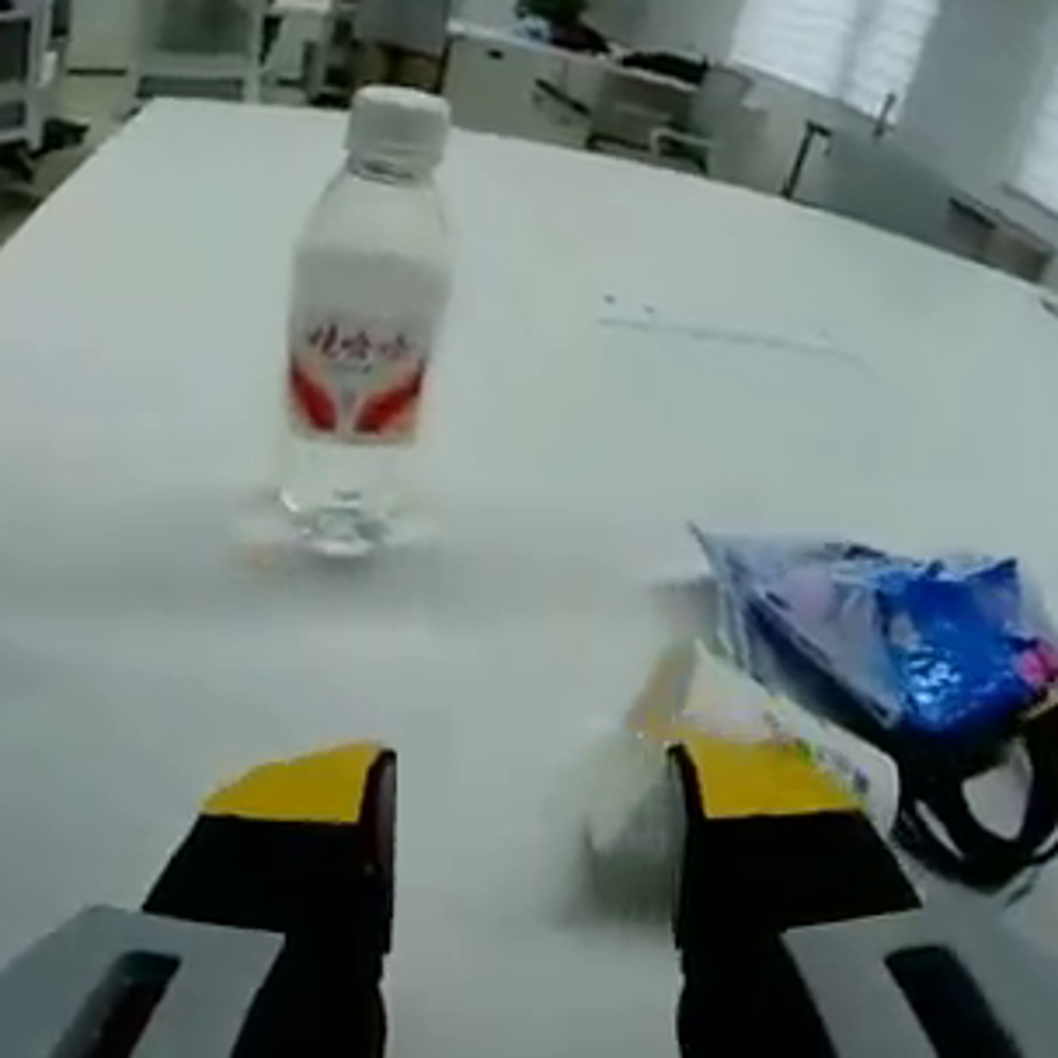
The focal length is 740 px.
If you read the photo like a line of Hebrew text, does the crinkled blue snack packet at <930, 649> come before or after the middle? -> Before.
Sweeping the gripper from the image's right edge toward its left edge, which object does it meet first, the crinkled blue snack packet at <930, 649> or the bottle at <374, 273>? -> The crinkled blue snack packet.
